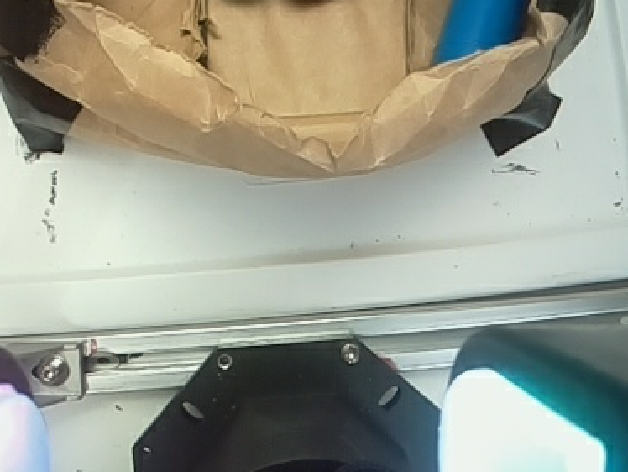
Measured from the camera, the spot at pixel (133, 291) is 27.2 cm away.
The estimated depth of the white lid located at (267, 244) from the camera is 27.9 cm.
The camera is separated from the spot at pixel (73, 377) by 26.4 cm.
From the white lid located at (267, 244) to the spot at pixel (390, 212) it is 6.3 cm.
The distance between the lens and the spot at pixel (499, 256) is 29.2 cm.
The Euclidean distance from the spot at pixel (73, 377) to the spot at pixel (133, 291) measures 5.1 cm.
